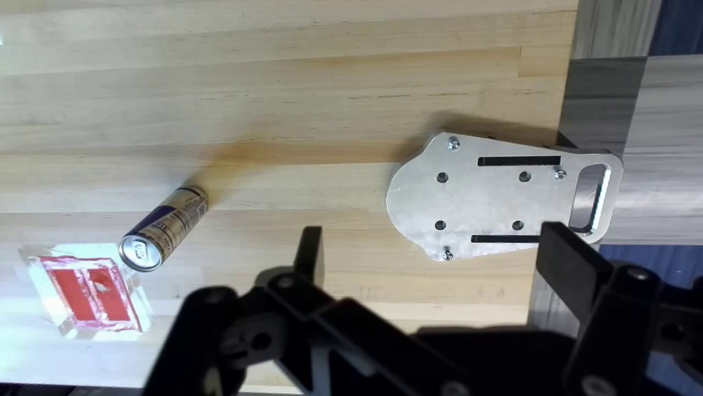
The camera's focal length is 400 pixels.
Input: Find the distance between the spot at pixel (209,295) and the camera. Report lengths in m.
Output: 0.107 m
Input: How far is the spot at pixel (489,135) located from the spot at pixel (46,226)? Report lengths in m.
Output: 0.667 m
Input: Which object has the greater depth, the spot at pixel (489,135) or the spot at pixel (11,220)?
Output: the spot at pixel (11,220)
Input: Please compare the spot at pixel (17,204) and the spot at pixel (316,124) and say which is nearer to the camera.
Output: the spot at pixel (316,124)
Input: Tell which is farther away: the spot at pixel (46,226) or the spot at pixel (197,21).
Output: the spot at pixel (46,226)
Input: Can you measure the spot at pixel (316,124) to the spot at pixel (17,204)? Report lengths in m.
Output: 0.484 m
